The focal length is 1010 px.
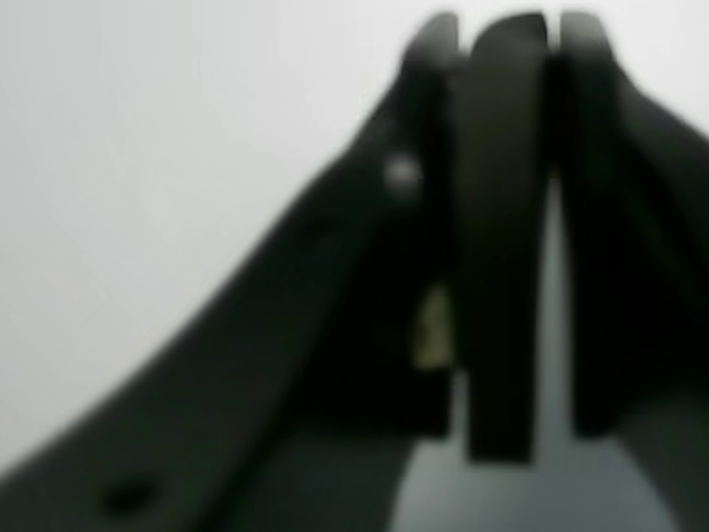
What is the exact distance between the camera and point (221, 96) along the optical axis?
229 millimetres

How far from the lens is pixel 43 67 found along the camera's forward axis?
0.772ft

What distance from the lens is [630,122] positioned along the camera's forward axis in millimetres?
94

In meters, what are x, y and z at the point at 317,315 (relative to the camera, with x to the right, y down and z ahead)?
(-0.002, 0.003, 0.077)

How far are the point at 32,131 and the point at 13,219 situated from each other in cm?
2.0

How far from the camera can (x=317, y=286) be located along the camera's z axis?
0.263 feet

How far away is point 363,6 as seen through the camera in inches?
8.66

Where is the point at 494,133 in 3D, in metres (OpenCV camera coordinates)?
(0.014, -0.013, 0.096)

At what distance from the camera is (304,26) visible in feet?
0.732

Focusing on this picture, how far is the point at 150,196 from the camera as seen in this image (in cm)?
23.6

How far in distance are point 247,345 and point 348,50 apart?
15.6 cm

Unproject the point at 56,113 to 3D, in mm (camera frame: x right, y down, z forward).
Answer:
(-64, -35, 237)

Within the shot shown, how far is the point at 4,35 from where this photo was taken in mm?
236

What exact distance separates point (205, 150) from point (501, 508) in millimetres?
103

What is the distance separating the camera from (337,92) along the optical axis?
224mm
